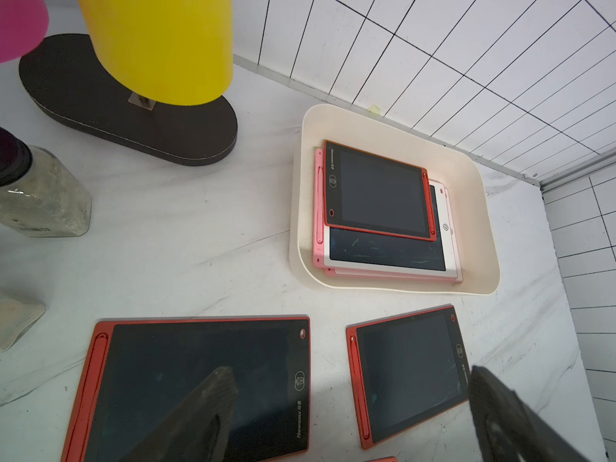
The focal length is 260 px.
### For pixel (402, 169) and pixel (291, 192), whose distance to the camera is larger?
pixel (402, 169)

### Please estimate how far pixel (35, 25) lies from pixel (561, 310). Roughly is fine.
92 cm

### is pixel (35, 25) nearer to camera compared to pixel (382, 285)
yes

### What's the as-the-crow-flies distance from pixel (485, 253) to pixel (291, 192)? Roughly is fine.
36 cm

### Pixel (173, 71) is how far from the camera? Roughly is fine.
18 cm

